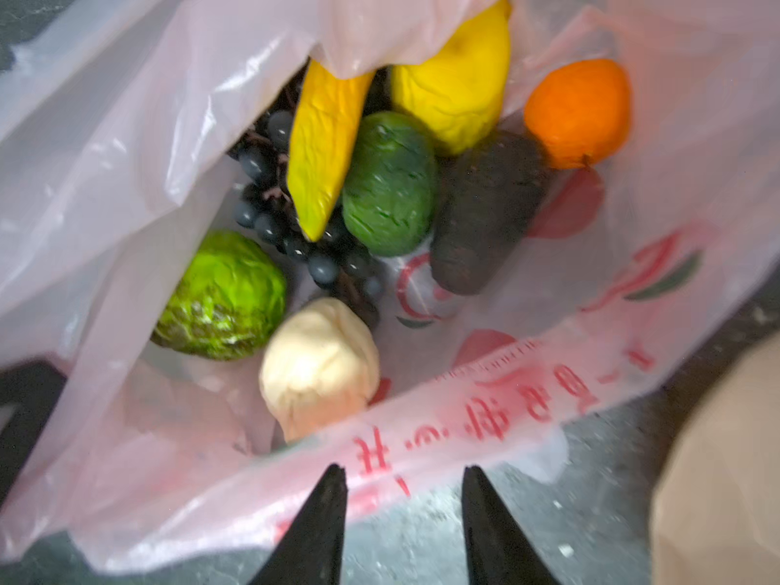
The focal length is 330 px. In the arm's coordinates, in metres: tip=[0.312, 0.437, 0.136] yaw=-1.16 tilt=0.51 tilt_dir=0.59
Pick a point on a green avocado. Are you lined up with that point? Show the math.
Green avocado: pixel (391, 181)
Going straight down, the gripper lands at: (421, 379)
Error right in the image ≈ -0.011 m
Error up in the image ≈ 0.102 m
Image right, in the arm's axes = (cos(yaw), sin(yaw)) = (cos(-1.16), sin(-1.16)) = (0.399, -0.917)
Image up, in the arm's axes = (-sin(yaw), cos(yaw)) = (0.917, 0.399)
Move = error right * image right + error up * image up = -0.011 * (0.399, -0.917) + 0.102 * (0.917, 0.399) = (0.089, 0.051) m
Target = tip + move = (0.312, 0.437) + (0.089, 0.051) = (0.401, 0.488) m
Distance to move = sqrt(0.089^2 + 0.051^2) = 0.103 m
Lined up (within 0.02 m)? 0.103 >= 0.02, so no
